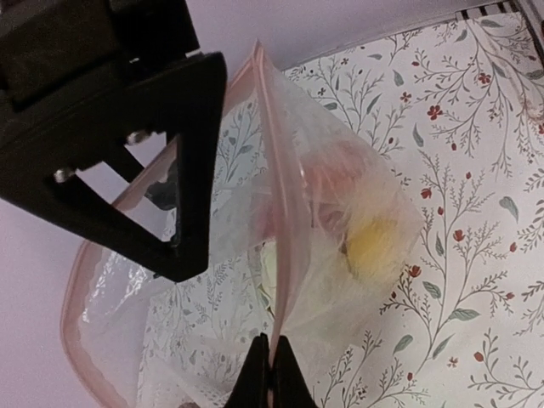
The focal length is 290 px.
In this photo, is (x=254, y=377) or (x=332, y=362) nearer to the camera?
(x=254, y=377)

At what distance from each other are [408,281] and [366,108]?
0.223 m

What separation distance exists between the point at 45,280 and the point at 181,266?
568mm

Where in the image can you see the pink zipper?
(276, 170)

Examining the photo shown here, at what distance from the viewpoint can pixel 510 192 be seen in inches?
8.23

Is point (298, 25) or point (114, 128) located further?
point (298, 25)

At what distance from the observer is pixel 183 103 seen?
59 millimetres

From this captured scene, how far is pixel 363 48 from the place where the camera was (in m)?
0.383

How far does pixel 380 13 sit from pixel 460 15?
132mm

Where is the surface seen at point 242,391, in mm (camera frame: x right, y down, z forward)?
(-7, 47, 61)

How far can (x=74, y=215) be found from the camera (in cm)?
6.4

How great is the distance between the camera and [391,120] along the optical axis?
32.3 centimetres

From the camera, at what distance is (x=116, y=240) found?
0.077 m

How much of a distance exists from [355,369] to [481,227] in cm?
19.3

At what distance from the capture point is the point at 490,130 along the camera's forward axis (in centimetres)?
23.4

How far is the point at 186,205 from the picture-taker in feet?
0.270

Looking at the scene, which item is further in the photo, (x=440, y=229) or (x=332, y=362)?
(x=332, y=362)

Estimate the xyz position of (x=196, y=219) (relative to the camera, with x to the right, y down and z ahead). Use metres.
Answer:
(-0.022, 0.006, 0.088)
